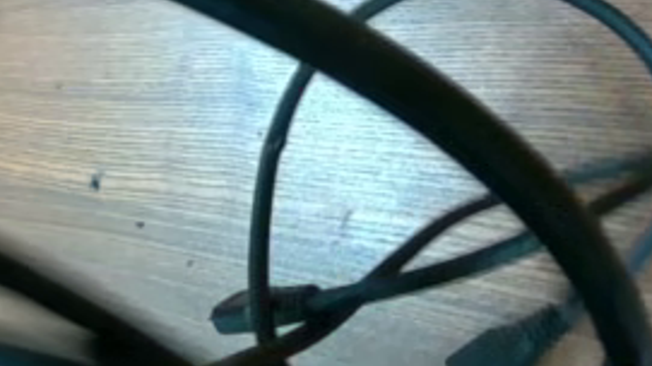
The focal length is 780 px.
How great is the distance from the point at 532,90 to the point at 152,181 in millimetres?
185

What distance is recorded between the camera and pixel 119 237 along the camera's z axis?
38.1 centimetres

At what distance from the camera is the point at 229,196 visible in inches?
13.57

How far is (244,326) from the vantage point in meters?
0.332

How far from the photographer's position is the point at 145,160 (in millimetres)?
377

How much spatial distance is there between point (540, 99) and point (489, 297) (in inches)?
2.76

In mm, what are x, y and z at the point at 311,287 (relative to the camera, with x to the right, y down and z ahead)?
(-7, 42, 315)

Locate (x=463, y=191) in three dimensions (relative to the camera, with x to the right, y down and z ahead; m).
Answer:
(0.048, 0.003, 0.287)

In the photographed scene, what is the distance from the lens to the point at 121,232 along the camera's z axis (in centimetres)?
38.0

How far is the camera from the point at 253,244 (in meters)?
0.332

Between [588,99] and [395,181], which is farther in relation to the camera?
[395,181]

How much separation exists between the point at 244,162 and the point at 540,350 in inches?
5.74

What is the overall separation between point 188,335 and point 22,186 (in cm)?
15.1

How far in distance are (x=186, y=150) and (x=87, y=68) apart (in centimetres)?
8.9

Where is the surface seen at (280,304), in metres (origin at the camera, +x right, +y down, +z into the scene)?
(-0.019, 0.049, 0.319)

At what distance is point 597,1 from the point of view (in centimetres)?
26.7

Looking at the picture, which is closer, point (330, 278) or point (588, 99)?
point (588, 99)

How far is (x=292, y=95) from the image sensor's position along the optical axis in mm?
332

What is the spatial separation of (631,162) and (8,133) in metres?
0.338

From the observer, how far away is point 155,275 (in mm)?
365
